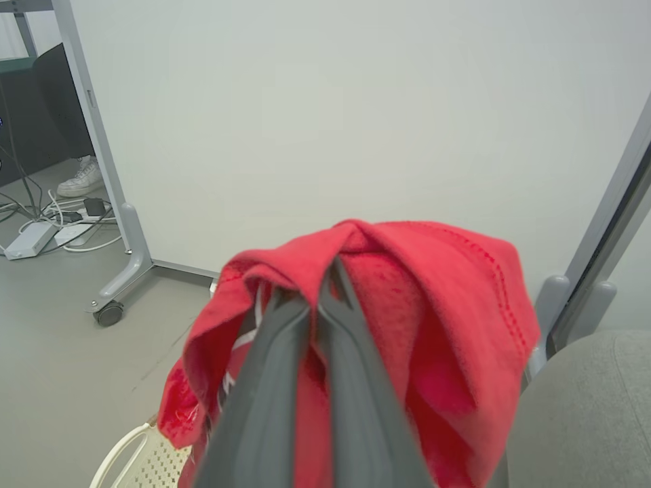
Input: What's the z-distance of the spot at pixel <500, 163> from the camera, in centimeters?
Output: 53 cm
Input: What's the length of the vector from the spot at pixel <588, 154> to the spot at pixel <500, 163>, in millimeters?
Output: 122 mm
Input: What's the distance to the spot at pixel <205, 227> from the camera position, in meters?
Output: 0.77 m
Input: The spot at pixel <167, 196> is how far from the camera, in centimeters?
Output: 75 cm
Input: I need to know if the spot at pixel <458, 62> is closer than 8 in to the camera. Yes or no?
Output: no
